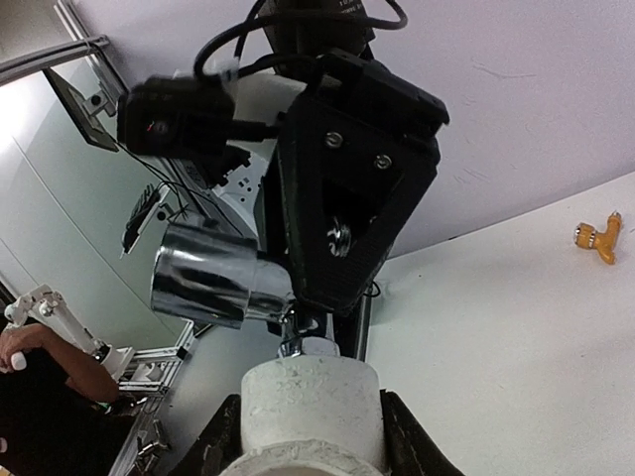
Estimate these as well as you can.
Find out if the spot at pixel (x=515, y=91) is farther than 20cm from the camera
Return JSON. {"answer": true}
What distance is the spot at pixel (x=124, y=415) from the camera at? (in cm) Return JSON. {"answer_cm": 75.2}
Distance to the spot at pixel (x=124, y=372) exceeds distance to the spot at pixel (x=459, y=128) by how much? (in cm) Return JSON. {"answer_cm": 33.5}
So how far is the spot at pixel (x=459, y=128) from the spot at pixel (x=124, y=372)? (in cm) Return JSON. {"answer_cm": 109.2}
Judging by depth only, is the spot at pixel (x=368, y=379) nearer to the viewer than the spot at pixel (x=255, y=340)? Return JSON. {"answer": true}
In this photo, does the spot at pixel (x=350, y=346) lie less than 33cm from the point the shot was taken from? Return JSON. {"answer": false}
